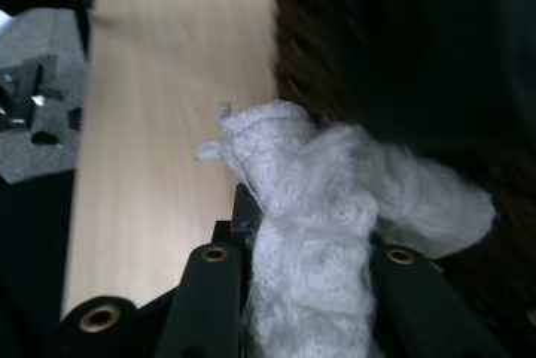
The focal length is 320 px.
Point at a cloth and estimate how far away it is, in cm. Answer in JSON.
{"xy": [313, 215], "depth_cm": 7.0}
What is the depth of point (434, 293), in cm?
6.1
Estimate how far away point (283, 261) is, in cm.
6.7
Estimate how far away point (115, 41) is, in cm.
22.0
